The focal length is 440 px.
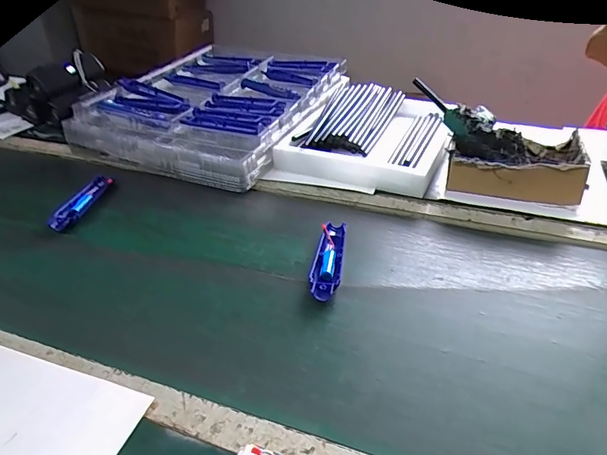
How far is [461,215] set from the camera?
27.83 inches

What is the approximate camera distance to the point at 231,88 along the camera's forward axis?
1081mm

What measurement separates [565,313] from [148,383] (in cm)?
48.3

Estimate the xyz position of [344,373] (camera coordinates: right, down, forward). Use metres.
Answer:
(0.044, 0.156, 0.466)

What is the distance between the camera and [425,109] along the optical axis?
39.85 inches

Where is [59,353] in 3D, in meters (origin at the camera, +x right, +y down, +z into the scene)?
(-0.276, 0.143, 0.494)

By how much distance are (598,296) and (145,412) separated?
0.550 metres

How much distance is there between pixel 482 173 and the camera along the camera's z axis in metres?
0.706

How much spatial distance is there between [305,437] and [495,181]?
506 millimetres

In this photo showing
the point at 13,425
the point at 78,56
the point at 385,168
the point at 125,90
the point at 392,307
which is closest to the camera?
the point at 13,425

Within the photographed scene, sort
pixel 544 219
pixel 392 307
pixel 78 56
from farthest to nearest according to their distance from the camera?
pixel 78 56
pixel 544 219
pixel 392 307

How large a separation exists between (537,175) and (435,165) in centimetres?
15.8

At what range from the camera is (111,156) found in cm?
92.0

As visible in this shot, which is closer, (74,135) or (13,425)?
(13,425)

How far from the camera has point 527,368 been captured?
456 millimetres

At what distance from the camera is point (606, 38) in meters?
0.956

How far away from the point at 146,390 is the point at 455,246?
45.5 centimetres

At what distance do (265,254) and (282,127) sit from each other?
0.347 m

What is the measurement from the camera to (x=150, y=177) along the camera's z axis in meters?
0.850

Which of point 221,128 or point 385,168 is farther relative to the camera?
point 221,128

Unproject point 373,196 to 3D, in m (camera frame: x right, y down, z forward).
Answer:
(0.122, -0.054, 0.757)

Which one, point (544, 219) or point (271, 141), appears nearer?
point (544, 219)

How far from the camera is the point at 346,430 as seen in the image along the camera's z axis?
415 millimetres
